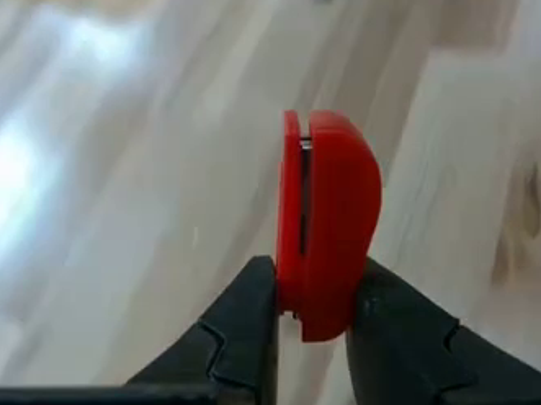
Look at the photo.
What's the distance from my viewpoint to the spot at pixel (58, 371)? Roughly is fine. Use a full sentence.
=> The spot at pixel (58, 371) sits 21 cm from the camera.
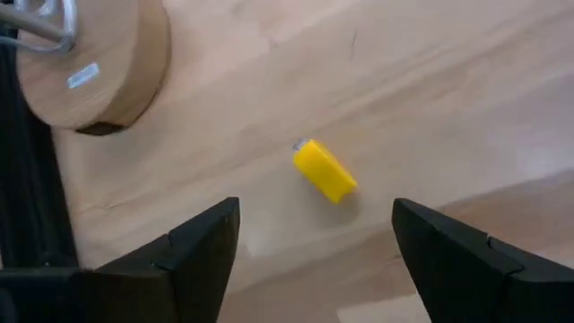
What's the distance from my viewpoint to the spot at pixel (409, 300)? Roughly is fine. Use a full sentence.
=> The spot at pixel (409, 300) sits 17 cm from the camera.
